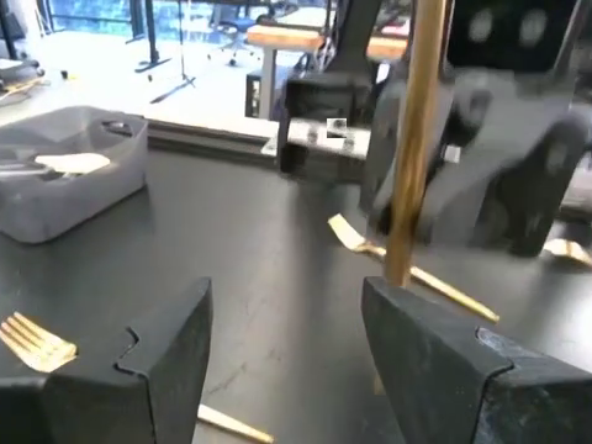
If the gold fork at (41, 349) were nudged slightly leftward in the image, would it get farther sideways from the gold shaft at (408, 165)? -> yes
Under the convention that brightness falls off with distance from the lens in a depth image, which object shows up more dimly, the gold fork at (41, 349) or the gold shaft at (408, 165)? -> the gold fork
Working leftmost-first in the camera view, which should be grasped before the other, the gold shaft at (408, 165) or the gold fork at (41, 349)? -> the gold fork
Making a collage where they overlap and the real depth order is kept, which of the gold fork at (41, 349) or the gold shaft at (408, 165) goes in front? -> the gold shaft
